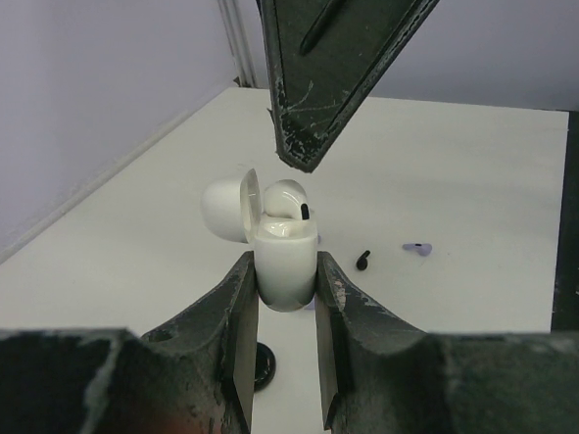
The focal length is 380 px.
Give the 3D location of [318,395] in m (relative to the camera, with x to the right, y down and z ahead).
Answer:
(0.027, 0.163, 0.351)

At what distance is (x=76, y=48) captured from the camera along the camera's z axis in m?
0.609

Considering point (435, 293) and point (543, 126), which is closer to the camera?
point (435, 293)

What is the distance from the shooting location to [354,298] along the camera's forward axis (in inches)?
3.85

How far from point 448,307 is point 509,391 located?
0.397 meters

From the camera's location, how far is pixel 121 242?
1.845 feet

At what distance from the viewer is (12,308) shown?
50.2 cm

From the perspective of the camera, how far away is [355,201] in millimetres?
537

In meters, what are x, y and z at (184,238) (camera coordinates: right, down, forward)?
(-0.149, 0.030, 0.545)

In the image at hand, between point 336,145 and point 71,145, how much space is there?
44.6cm

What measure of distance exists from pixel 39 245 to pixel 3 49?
28.5 centimetres

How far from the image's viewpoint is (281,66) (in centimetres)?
11.3

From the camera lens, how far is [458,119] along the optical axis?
2.117 feet

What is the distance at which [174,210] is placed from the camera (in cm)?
59.8

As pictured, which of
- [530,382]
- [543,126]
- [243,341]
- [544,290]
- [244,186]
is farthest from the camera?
[543,126]

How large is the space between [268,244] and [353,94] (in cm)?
5.2

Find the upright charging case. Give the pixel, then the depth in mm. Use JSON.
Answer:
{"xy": [285, 260], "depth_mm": 114}

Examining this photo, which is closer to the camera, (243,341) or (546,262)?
(243,341)
